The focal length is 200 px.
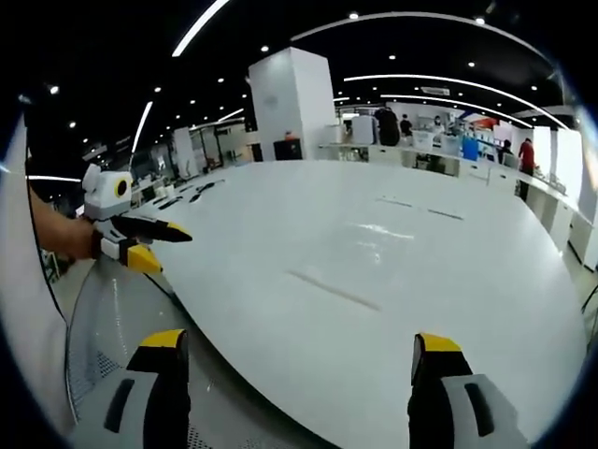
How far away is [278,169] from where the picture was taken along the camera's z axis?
117.4 cm

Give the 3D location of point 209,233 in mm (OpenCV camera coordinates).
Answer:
(-257, -21, 518)

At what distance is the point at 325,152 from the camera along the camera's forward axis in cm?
298.7

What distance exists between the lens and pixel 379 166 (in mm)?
989

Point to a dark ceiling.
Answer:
(113, 56)

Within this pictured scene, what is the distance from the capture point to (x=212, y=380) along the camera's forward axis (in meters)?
0.17

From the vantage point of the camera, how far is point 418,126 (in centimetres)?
490.6

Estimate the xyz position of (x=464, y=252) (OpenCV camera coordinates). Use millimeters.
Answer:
(341, 24, 302)

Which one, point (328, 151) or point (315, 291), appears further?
point (328, 151)

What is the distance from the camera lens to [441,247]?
331 mm

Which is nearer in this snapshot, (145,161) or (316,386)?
(316,386)

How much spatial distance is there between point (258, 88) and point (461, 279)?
12.013 ft

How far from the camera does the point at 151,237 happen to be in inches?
9.87

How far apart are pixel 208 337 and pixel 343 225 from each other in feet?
1.19

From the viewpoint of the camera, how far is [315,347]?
21.0 centimetres

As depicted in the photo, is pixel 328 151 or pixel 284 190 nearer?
pixel 284 190

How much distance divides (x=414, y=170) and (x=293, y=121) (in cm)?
227.9

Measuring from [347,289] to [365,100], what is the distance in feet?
22.85
